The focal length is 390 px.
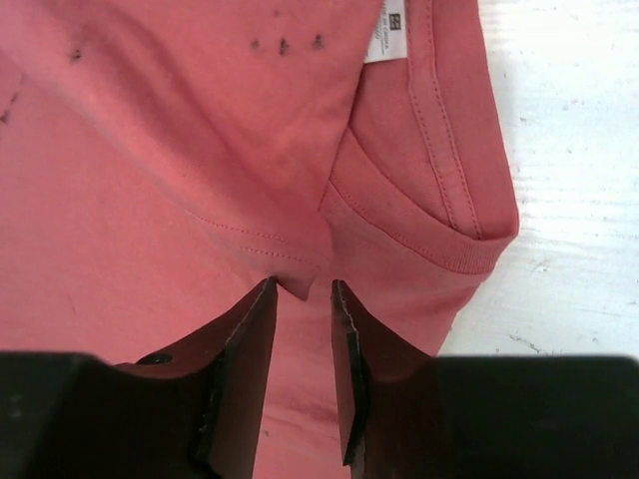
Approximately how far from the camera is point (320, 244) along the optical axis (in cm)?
16.1

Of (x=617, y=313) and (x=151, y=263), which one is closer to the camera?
(x=617, y=313)

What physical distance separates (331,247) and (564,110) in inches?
4.26

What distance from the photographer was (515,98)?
5.74 inches

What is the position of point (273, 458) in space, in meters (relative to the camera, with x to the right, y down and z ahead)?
(-0.032, 0.147, 0.268)

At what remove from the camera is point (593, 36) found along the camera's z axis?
0.435ft

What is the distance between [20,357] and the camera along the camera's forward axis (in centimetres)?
3.4

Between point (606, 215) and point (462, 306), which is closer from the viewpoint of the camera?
point (606, 215)

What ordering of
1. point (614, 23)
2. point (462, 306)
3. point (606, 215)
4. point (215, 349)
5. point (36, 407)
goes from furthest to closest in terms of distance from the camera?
1. point (462, 306)
2. point (606, 215)
3. point (614, 23)
4. point (215, 349)
5. point (36, 407)

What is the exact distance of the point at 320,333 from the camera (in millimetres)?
211

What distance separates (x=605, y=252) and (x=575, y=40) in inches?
3.27

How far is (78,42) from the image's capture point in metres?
0.154

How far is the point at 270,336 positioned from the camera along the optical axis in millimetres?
142

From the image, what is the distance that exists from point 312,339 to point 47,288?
187mm

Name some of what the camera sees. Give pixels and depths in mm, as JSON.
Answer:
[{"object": "collar", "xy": [444, 150], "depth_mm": 158}, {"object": "small white neck label", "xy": [387, 32], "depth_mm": 147}]

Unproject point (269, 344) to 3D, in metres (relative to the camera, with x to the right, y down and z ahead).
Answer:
(-0.019, 0.037, 0.145)

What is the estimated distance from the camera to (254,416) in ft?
0.361

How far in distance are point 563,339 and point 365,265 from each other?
97mm
